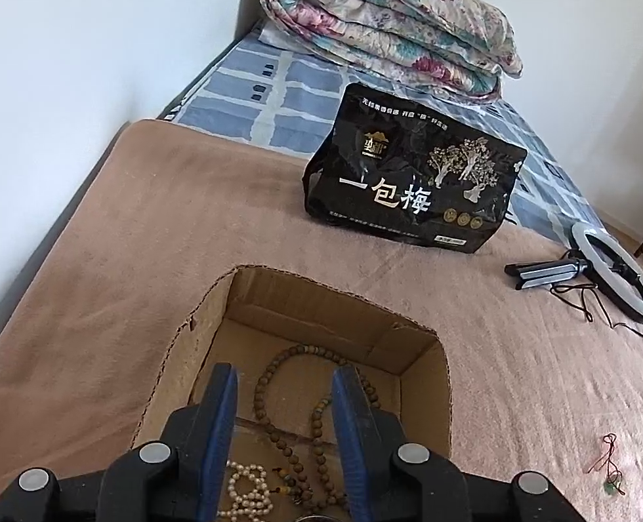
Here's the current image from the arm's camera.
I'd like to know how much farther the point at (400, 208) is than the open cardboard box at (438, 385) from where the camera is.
Compared with the open cardboard box at (438, 385), the point at (400, 208) is farther from the lens by 168 millimetres.
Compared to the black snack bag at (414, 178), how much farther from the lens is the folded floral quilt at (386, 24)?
The folded floral quilt at (386, 24) is farther from the camera than the black snack bag at (414, 178) by 498 millimetres.
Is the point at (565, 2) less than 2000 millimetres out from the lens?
Yes
